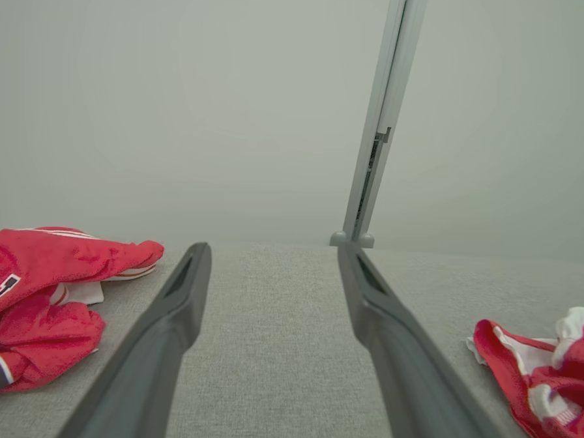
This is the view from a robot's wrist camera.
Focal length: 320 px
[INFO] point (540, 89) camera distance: 70.6 centimetres
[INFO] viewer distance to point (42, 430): 17.9 centimetres
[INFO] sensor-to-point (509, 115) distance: 72.3 centimetres
